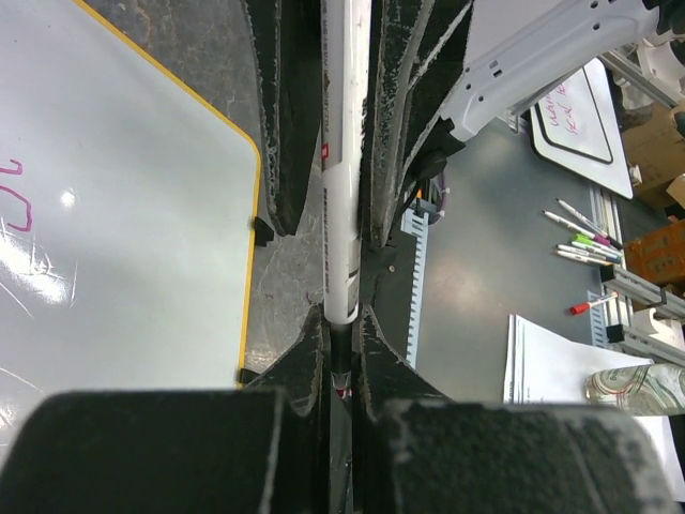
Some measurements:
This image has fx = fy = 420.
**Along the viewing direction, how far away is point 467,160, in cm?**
69.0

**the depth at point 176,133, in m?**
0.368

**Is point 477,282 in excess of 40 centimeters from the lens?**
yep

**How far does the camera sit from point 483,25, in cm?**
67.9

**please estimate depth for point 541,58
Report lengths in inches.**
15.1

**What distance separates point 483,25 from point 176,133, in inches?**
21.8

